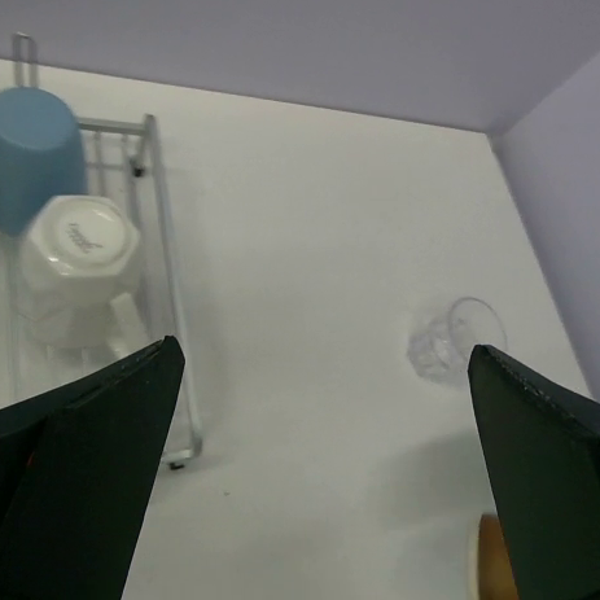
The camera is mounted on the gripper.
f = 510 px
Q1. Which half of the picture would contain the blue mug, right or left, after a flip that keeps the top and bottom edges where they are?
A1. right

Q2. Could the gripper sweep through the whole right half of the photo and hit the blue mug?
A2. no

